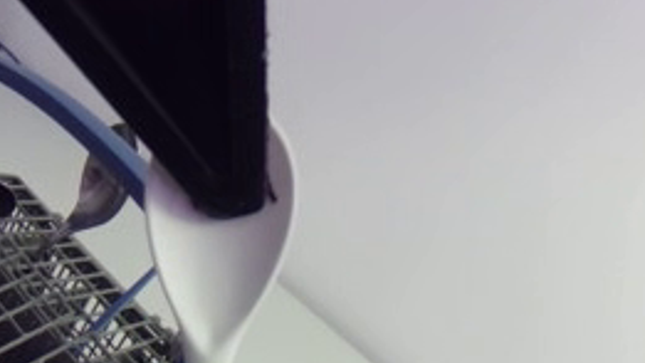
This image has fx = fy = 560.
Input: When you look at this photo, can you tell me which of the two, the white plastic utensil at (223, 248) or the point at (11, 129), is positioned farther away from the camera that took it? Format: JSON
Output: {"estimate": "point at (11, 129)"}
Input: How far off is the point at (159, 307) from whoever took this picture (metres)? Format: JSON
Output: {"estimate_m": 0.547}
Input: Say how far the point at (255, 137) is from the white plastic utensil at (223, 248). Measure in metres. Format: JSON
Output: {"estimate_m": 0.021}
Input: how far away is the point at (347, 62) from the camera in this shot
Measure in metres. Format: JSON
Output: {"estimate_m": 0.784}
Input: Can you estimate how far the point at (159, 307) is from the point at (542, 327) (metres)? Format: JSON
Output: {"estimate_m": 0.505}
Input: From where this photo was taken, how far away is the point at (255, 137) (metres)? Format: JSON
Output: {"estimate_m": 0.095}
Input: So how far is the point at (347, 62) from the point at (11, 129) (metres)? Format: JSON
Output: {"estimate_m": 0.479}
